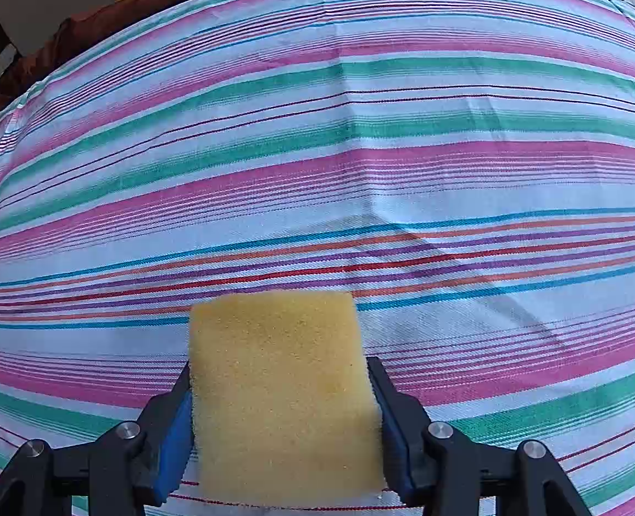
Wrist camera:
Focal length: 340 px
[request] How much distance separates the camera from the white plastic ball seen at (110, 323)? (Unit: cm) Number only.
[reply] No white plastic ball in this image
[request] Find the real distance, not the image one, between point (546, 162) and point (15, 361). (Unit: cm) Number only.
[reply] 32.3
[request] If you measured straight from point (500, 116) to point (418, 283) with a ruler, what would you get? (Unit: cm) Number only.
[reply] 10.0
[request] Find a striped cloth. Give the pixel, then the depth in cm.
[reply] (345, 138), 15.2cm
